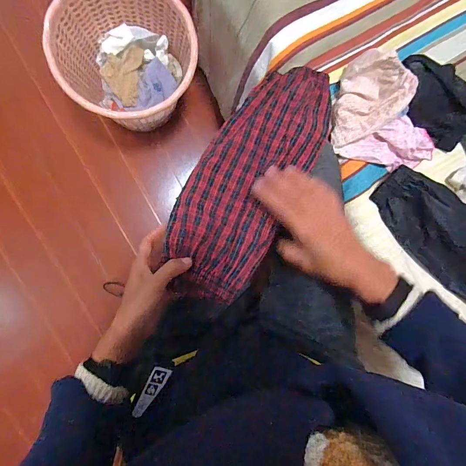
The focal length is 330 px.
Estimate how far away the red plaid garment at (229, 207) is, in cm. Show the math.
Edge pixels: (308, 67), (184, 294)
Physical size: about 36.1 cm
Apparent size = sqrt((308 - 184)^2 + (294 - 67)^2) = 259 px
Distance = focal length * physical size / apparent size = 330 * 36.1 / 259 = 46.0 cm
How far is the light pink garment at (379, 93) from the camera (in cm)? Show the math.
Edge pixels: (331, 138), (416, 77)
Physical size: about 15.5 cm
Apparent size = sqrt((416 - 331)^2 + (138 - 77)^2) = 105 px
Distance = focal length * physical size / apparent size = 330 * 15.5 / 105 = 48.7 cm
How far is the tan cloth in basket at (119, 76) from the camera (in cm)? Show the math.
Edge pixels: (129, 45), (129, 107)
Physical size: about 14.0 cm
Apparent size = 107 - 45 = 62 px
Distance = focal length * physical size / apparent size = 330 * 14.0 / 62 = 74.5 cm
